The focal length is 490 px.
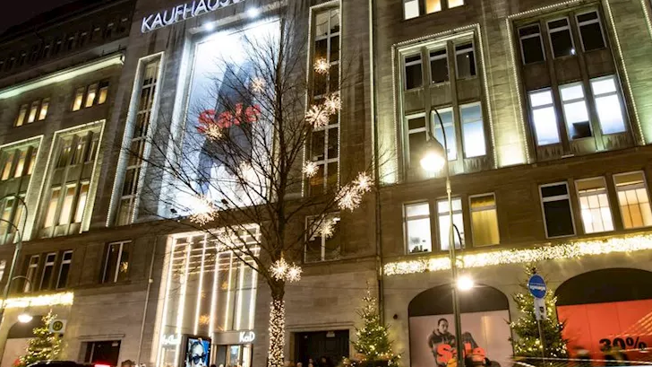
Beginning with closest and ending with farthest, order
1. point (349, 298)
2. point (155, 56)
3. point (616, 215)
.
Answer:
point (616, 215)
point (349, 298)
point (155, 56)

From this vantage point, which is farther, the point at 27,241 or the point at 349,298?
the point at 27,241

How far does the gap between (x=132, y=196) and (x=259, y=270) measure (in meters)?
14.9

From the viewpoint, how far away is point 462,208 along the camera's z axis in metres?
21.9

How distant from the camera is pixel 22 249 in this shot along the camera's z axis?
34.3m

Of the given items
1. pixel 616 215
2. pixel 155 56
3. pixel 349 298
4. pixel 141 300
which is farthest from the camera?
pixel 155 56

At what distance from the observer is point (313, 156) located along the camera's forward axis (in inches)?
1021

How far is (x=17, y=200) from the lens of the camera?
37.3 meters

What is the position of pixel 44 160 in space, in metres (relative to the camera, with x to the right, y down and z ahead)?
(-19.65, -1.80, 37.20)

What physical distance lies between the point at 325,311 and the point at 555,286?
9914mm

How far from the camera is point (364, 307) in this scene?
2160 centimetres

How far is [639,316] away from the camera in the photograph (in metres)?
17.5

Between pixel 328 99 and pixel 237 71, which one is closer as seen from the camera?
pixel 328 99

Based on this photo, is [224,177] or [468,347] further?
[224,177]

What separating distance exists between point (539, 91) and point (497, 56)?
2753mm

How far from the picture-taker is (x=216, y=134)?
21947mm

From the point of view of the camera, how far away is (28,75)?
42.1 m

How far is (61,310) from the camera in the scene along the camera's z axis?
31100 millimetres

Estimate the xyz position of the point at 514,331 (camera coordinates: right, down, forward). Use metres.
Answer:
(7.30, 5.64, 18.77)

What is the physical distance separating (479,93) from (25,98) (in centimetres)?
3583

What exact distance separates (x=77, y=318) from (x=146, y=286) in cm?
505

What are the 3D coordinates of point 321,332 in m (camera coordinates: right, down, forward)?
(-0.06, 6.72, 23.25)

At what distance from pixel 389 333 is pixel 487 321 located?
411cm
